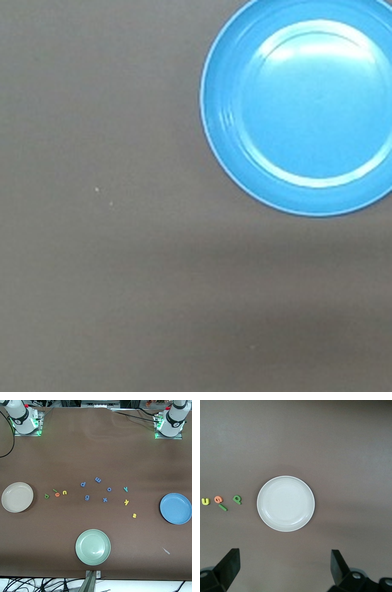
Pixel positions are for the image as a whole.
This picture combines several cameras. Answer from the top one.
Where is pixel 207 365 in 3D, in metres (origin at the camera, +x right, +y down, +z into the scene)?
(0.012, 0.158, 0.631)

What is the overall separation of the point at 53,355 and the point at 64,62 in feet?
0.893

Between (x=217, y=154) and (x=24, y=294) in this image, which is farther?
(x=24, y=294)

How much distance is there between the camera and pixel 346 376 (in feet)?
1.979

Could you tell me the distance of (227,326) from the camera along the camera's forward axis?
62.0 centimetres

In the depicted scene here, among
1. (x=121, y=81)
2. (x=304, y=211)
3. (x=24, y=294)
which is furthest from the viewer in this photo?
(x=24, y=294)

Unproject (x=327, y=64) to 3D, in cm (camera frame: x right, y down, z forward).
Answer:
(11.2, -11.3, 55.3)

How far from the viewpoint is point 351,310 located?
23.31 inches

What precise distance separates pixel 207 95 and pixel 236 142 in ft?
0.152

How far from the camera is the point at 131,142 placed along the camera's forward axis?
2.001 ft

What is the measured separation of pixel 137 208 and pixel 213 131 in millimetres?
106

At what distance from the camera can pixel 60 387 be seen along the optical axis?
2.183 ft

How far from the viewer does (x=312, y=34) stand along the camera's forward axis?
1.812ft

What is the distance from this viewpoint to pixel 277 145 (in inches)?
22.58

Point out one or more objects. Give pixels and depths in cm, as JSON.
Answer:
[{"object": "blue plate", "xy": [316, 95], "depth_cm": 56.0}]

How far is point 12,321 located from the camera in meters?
0.664

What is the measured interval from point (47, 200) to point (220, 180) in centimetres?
16.0

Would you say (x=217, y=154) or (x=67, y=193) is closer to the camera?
(x=217, y=154)
